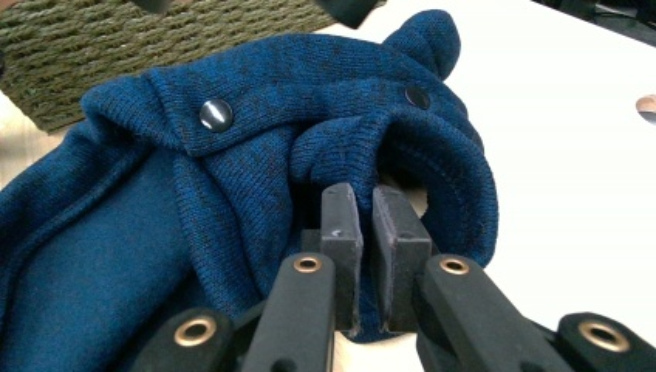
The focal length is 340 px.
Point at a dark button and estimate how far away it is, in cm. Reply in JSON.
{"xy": [217, 118], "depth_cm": 12.3}
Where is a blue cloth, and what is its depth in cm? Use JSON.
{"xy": [163, 205], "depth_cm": 15.9}
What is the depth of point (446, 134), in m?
0.116
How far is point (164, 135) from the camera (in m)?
0.123
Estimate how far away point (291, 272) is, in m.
0.068
